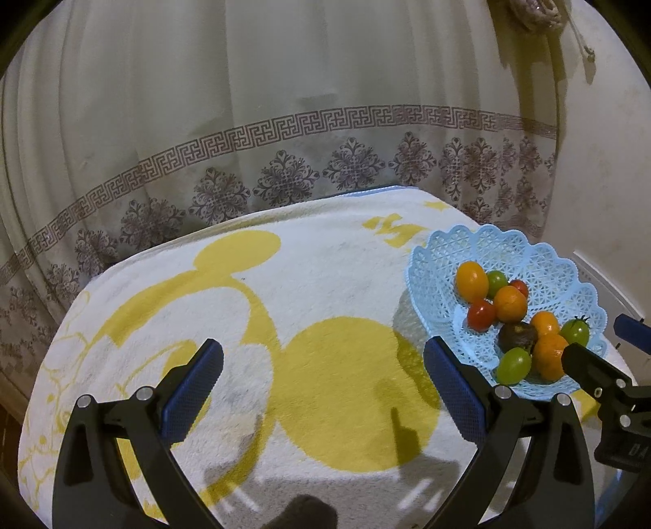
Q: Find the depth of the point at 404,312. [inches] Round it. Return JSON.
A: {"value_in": 10}
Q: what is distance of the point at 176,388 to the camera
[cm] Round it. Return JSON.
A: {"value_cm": 6}
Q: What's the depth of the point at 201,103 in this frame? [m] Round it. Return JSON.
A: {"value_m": 0.36}
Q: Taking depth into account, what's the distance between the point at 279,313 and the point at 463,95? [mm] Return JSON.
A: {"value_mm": 574}
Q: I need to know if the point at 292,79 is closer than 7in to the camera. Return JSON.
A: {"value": false}
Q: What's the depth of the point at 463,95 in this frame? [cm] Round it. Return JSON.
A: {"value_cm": 39}
